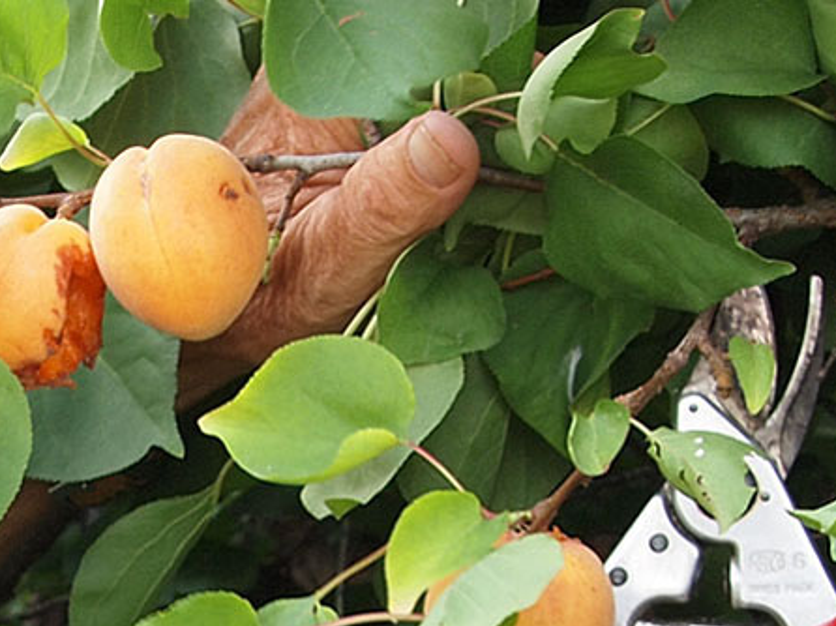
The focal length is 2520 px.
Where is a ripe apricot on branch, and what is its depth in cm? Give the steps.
Location: (180, 235)
Endpoints: (158, 139), (205, 338)
Size in the image = √((205 − 158)² + (338 − 139)²) = 204 px
Physical size ≈ 4.9 cm
Distance from the camera = focal length × physical size ÷ size in the image = 2520 × 4.9 ÷ 204 = 60.5 cm
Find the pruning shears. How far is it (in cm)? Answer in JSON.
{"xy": [748, 540], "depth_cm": 64.8}
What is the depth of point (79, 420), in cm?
67.7
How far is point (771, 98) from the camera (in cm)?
62.6
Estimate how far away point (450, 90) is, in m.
0.615
